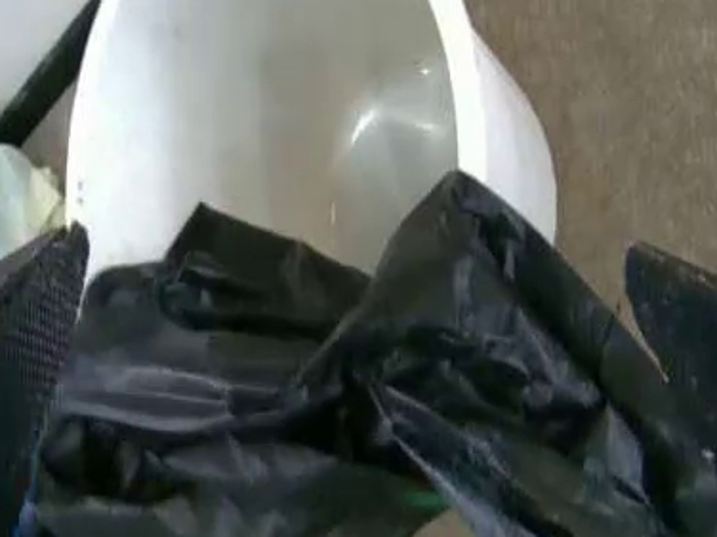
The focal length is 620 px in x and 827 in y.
Depth of the bin at (241, 99) from the viewer?

44.3 cm

Camera-to-surface at (344, 139) range?

53.3 cm

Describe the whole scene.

A white, rounded, bin-like container with a shiny interior stands on a brownish floor. Crumpled black plastic, like a garbage bag, fills the lower part of the view and overlaps the container's near edge. Dark gripper fingers are visible at the left and right edges, and something pale and crumpled sits at the far left.

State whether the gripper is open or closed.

It looks open.

